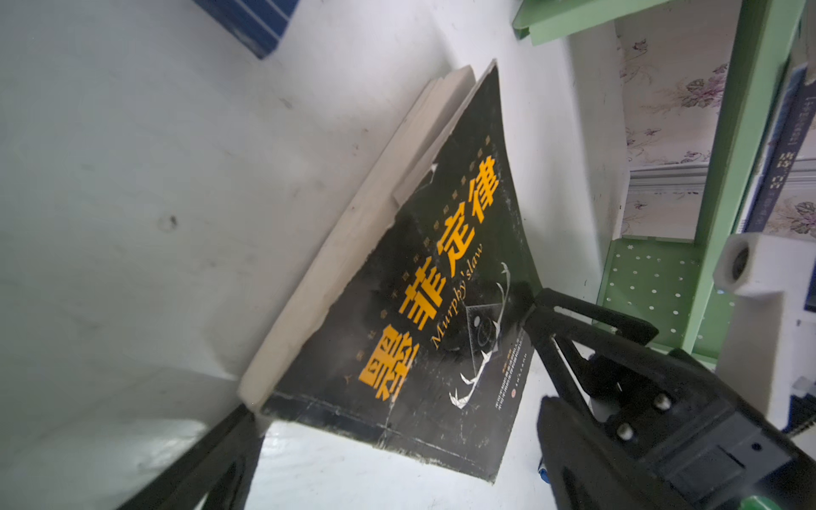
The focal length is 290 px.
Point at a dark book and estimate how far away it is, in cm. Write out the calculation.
Position in the image: (406, 374)
Edge pixels: (377, 447), (493, 63)
Size in pixels = √((493 - 377)² + (447 - 63)²) = 401 px
True size ≈ 15.6 cm
Distance from the camera = focal length · true size / size in pixels = 290 · 15.6 / 401 = 11.3 cm
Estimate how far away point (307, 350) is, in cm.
8.8
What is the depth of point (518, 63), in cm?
20.3
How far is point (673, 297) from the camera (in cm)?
47.6
